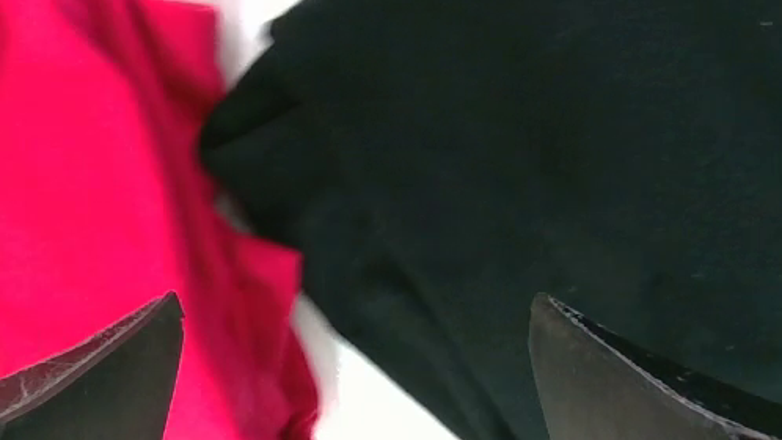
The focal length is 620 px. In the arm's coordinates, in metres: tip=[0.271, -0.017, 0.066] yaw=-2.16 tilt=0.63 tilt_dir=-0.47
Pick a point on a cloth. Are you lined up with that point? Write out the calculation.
Cloth: pixel (581, 91)
Going straight down, the gripper lands at: (366, 262)
Gap right in the picture ≈ 0.056 m
Gap up in the picture ≈ 0.052 m
Picture right, in the arm's axes = (cos(yaw), sin(yaw)) = (cos(-2.16), sin(-2.16)) = (-0.556, -0.831)
Picture up, in the arm's axes = (-sin(yaw), cos(yaw)) = (0.831, -0.556)
Move = gap right · picture right + gap up · picture up = 0.056 · (-0.556, -0.831) + 0.052 · (0.831, -0.556) = (0.012, -0.075) m
Goal = tip + move = (0.271, -0.017) + (0.012, -0.075) = (0.283, -0.092) m
Distance to move = √(0.012² + (-0.075)²) = 0.076 m
Lined up (within 0.02 m)? 0.076 ≥ 0.02, so no
